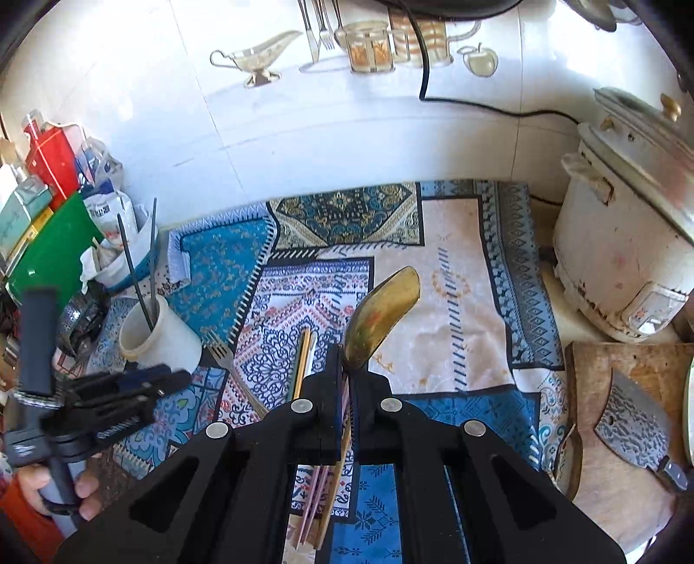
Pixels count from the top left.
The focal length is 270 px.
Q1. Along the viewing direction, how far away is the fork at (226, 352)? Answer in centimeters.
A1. I'd estimate 32.9 cm.

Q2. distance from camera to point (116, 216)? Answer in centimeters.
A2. 35.2 cm, roughly.

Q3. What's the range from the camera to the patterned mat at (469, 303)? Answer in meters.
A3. The camera is 0.304 m from the patterned mat at (469, 303).

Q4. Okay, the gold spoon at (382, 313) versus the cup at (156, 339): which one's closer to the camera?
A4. The gold spoon, it seems.

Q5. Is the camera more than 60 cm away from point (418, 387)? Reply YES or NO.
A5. NO

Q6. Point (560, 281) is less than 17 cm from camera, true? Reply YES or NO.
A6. NO

